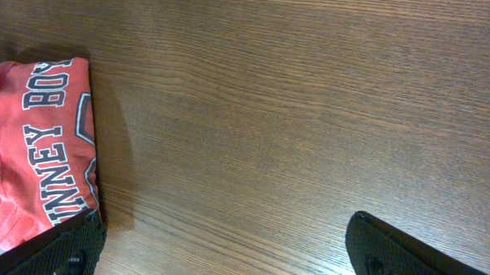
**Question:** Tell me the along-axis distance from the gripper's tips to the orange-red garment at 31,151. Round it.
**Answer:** I'd say 18 cm.

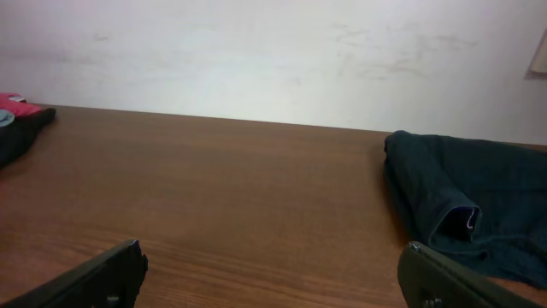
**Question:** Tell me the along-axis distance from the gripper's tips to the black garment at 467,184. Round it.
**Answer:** I'd say 24 cm.

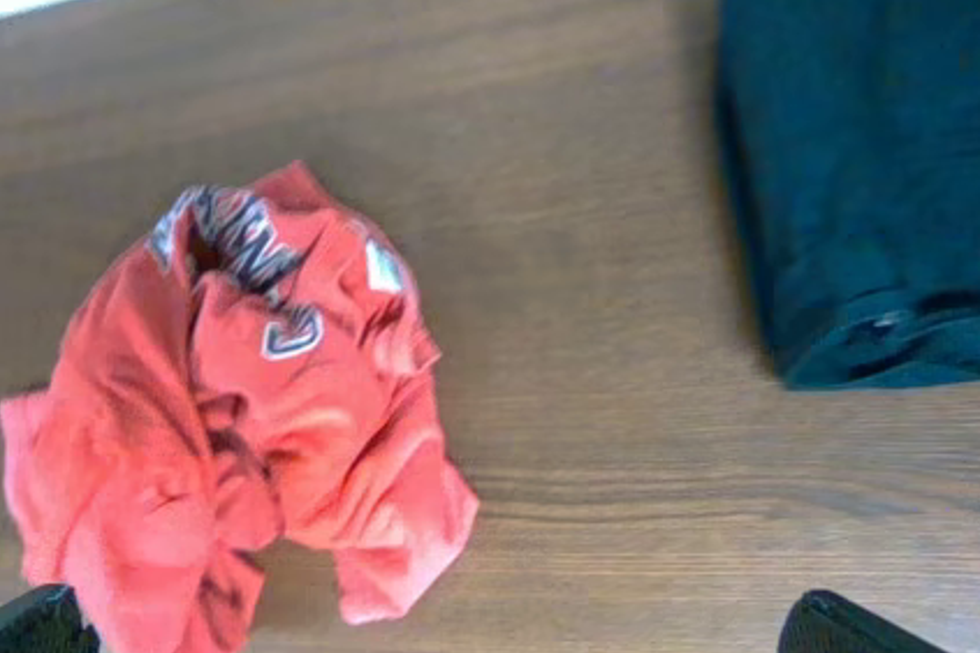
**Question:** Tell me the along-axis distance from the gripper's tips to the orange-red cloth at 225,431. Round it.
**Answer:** I'd say 29 cm.

